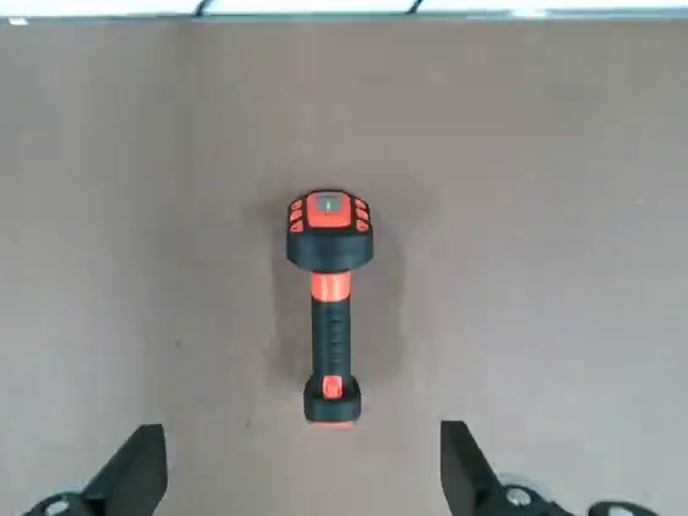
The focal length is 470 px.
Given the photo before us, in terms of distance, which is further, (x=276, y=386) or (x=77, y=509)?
(x=276, y=386)

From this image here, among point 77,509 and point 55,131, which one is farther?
point 55,131

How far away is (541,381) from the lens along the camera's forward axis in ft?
1.48

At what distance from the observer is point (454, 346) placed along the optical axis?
44.9 cm

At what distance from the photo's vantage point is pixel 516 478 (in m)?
0.46

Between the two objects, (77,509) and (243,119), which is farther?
(243,119)

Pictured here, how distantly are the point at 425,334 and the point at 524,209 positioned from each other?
0.15 meters

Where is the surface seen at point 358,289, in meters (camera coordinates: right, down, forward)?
(0.014, 0.030, 0.444)

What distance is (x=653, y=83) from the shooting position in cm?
44.3

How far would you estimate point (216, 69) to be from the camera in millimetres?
430

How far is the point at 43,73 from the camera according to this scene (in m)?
0.42

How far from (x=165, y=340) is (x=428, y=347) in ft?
0.82

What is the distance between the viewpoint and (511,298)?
1.469 ft

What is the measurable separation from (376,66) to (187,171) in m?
0.20

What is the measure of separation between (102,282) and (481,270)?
0.36 m

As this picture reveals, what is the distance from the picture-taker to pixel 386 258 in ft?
1.45

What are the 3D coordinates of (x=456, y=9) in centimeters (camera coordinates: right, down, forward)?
(10.4, -23.0, 43.5)

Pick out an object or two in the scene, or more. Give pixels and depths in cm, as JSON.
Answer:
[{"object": "scanner", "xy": [329, 301], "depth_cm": 37.6}]
